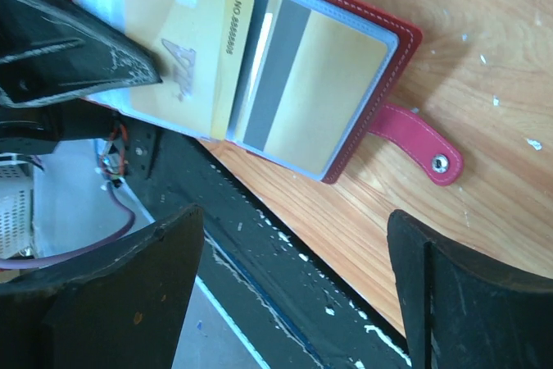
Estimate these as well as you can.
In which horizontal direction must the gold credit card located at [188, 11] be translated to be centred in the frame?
right
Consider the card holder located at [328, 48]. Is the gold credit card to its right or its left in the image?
left
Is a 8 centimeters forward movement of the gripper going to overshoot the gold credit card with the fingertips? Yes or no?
yes
